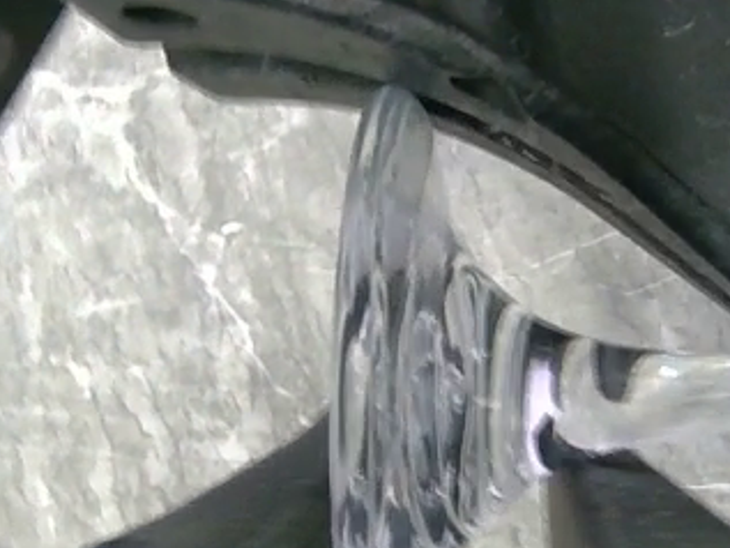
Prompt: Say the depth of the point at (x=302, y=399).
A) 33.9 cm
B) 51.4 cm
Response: A) 33.9 cm

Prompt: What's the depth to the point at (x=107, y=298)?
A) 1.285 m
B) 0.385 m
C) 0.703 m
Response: B) 0.385 m

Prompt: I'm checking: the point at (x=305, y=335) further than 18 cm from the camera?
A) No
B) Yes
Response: B) Yes

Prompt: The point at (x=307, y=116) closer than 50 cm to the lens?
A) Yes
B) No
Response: A) Yes

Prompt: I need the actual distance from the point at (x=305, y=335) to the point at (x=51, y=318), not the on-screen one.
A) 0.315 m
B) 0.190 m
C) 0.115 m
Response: C) 0.115 m

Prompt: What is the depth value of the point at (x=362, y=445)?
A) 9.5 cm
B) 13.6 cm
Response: A) 9.5 cm

